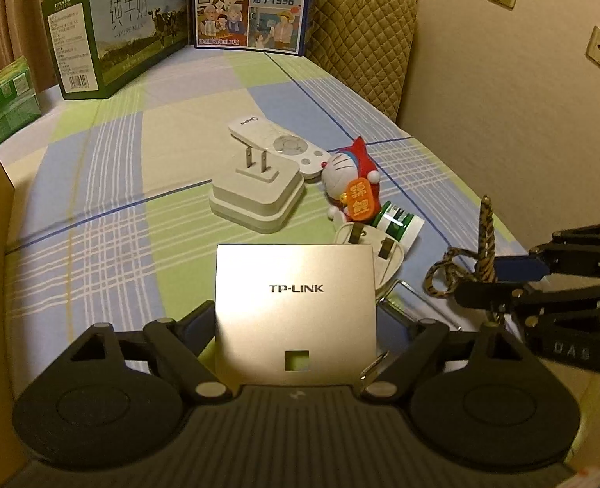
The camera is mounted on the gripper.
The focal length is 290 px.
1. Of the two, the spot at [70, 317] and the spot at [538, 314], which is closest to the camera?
The spot at [538, 314]
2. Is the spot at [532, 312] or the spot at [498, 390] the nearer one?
The spot at [498, 390]
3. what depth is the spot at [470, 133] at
67.0 cm
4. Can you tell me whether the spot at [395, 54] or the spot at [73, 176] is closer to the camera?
The spot at [73, 176]
